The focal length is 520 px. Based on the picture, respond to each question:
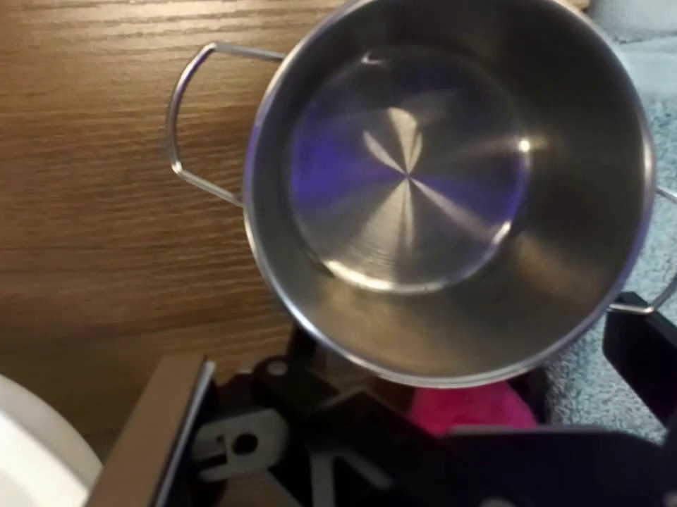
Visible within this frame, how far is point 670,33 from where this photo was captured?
15.7cm

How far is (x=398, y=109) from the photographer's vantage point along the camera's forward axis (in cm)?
15.8

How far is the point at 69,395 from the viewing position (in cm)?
20.7

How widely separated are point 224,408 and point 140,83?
0.123 metres

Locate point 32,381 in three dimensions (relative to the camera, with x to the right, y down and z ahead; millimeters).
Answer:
(-115, 48, 205)

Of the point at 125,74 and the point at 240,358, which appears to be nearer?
the point at 125,74

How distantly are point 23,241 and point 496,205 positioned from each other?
0.166 m

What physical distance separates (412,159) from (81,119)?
114 millimetres

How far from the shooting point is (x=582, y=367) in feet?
0.553

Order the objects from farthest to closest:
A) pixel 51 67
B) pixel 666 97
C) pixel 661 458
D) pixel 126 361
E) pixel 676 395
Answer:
1. pixel 126 361
2. pixel 51 67
3. pixel 666 97
4. pixel 676 395
5. pixel 661 458

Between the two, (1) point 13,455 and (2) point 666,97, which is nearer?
(1) point 13,455

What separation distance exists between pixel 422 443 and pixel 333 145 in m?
0.102

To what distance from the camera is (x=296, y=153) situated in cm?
16.1

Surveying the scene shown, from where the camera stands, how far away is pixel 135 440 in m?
0.095

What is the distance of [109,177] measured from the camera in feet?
0.619

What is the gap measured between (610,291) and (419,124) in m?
0.073

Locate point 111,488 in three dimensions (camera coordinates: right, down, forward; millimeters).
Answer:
(-36, 37, 85)

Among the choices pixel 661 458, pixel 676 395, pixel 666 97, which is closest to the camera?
pixel 661 458

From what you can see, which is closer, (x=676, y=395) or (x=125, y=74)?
(x=676, y=395)

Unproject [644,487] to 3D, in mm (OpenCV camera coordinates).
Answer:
(48, 37, 78)

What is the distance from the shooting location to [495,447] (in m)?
0.090

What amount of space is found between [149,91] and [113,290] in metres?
0.073

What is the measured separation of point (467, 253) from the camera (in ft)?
0.539
